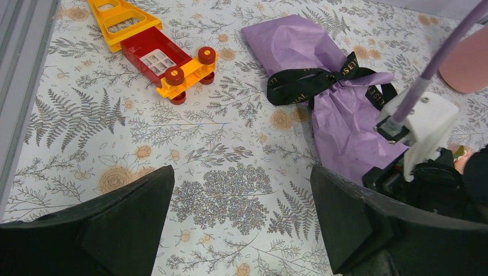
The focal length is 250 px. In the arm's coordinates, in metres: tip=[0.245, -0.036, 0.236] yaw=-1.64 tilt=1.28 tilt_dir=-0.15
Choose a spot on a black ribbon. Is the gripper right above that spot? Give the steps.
Black ribbon: at (295, 84)
Where the gripper would land: (202, 213)
Gap right in the image ≈ 0.137 m
Gap up in the image ≈ 0.208 m
Image right, in the arm's axes = (cos(yaw), sin(yaw)) = (cos(-1.64), sin(-1.64)) = (-0.069, -0.998)
Image up, in the arm's axes = (-sin(yaw), cos(yaw)) = (0.998, -0.069)
Move = gap right × image right + gap up × image up = 0.137 × (-0.069, -0.998) + 0.208 × (0.998, -0.069) = (0.198, -0.151) m
Goal = tip + move = (0.245, -0.036) + (0.198, -0.151) = (0.443, -0.187) m
Length of the move = √(0.198² + (-0.151)²) = 0.249 m
Lined up (within 0.02 m)? 0.249 ≥ 0.02, so no
